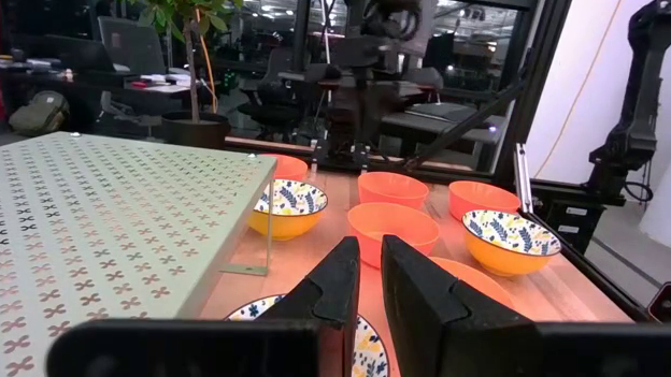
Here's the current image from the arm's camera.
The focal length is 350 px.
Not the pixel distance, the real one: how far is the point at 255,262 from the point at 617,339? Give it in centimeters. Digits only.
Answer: 40.5
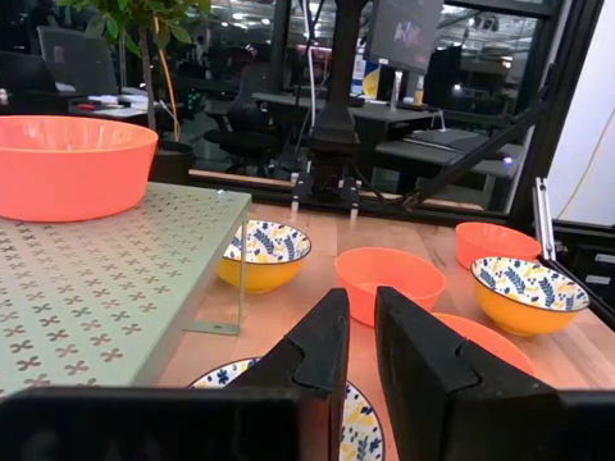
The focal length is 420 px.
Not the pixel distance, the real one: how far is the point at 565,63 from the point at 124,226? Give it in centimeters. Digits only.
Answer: 67.8
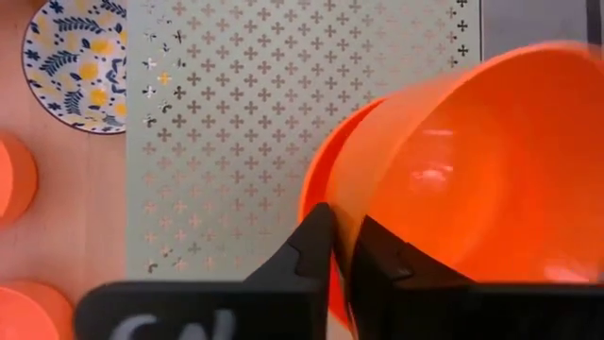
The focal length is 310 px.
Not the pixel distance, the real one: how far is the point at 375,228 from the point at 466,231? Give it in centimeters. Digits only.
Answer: 9.2
